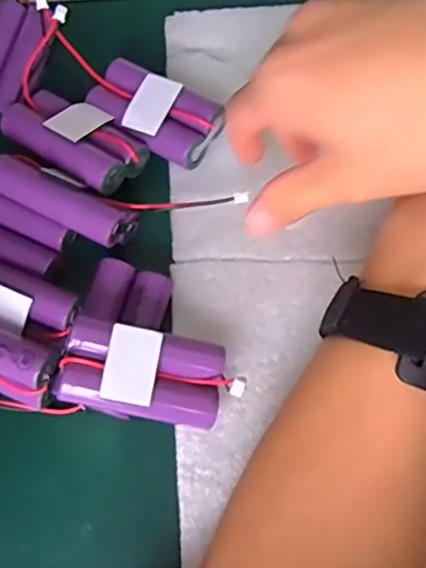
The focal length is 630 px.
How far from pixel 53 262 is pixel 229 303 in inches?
3.38

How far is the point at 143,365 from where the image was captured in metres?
0.256

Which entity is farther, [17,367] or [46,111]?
[46,111]

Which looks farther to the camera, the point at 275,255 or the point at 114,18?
the point at 114,18

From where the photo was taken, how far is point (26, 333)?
0.903ft

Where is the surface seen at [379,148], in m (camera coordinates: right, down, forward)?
(0.055, -0.045, 0.207)

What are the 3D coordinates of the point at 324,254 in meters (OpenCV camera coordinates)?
(0.052, -0.014, 0.296)

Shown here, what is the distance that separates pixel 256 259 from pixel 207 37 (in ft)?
0.416

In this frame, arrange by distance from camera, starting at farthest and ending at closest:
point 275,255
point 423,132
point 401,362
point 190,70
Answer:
1. point 190,70
2. point 275,255
3. point 401,362
4. point 423,132

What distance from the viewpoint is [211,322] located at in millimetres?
288

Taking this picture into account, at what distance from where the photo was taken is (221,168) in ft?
1.004

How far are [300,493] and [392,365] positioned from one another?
0.054m

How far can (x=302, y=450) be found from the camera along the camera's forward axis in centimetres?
22.3

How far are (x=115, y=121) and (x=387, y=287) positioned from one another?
15.9 centimetres

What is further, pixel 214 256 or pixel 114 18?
pixel 114 18

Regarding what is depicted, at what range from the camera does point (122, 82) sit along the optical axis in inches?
12.40

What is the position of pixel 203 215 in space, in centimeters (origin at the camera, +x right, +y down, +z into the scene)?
(-0.5, -3.3, 30.6)

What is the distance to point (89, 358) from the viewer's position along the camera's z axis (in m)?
0.253

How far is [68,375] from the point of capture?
0.251 metres

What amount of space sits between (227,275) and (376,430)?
107mm

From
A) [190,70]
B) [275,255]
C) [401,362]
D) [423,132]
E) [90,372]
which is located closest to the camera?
[423,132]

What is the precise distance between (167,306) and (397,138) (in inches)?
5.21

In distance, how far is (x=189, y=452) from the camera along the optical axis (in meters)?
0.276
